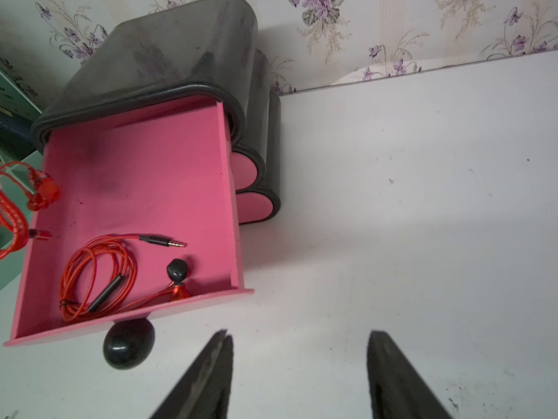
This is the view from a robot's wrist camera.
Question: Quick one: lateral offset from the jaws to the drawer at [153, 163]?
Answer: Left 133 mm.

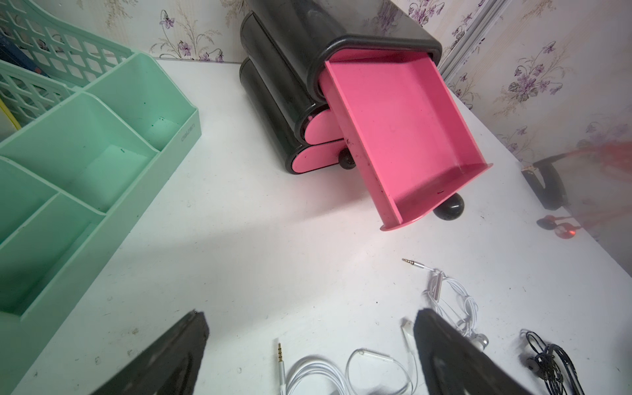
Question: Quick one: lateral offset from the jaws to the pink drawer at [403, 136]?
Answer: Right 106 mm.

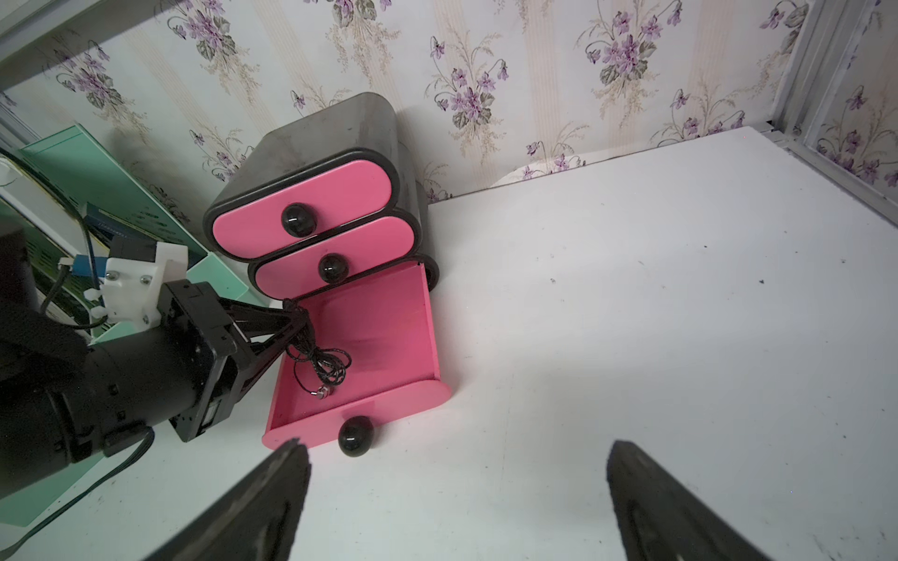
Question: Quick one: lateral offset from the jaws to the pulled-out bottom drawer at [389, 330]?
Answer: Left 75 mm.

